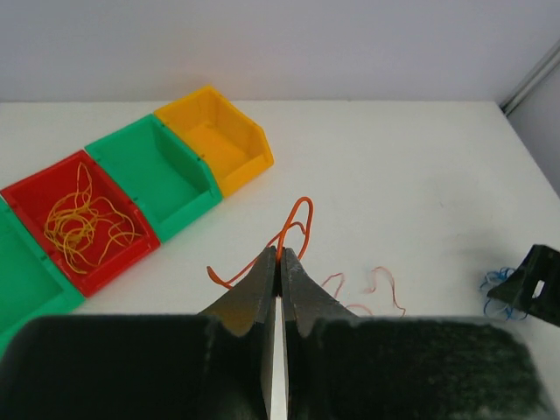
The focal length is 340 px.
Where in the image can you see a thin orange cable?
[302,208]

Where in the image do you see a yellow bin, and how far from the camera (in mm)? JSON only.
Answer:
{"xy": [219, 140], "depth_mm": 648}

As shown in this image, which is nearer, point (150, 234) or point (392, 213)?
point (150, 234)

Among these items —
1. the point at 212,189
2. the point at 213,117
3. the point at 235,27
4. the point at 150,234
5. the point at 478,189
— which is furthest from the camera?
the point at 478,189

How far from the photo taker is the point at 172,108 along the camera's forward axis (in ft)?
1.89

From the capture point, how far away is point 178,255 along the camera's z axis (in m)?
0.53

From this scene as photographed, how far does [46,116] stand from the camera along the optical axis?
2.035 feet

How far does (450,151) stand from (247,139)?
0.45 m

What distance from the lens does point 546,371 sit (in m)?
0.53

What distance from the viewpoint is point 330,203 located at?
24.48 inches

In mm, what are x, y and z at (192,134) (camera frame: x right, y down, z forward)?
(-170, -153, 646)

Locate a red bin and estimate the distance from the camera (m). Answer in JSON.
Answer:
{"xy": [79, 219], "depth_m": 0.514}

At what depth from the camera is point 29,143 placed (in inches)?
23.11

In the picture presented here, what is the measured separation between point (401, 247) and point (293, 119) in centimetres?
33.6

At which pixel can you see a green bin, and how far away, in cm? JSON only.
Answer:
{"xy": [162, 175], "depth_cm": 59.2}

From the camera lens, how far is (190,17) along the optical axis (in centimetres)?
55.2

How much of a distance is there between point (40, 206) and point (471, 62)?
2.841 feet

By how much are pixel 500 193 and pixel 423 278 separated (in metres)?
0.29

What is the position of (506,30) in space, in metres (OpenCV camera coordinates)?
(0.451, -0.373, 0.684)

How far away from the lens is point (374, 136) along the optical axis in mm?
727

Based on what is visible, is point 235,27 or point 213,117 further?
point 213,117
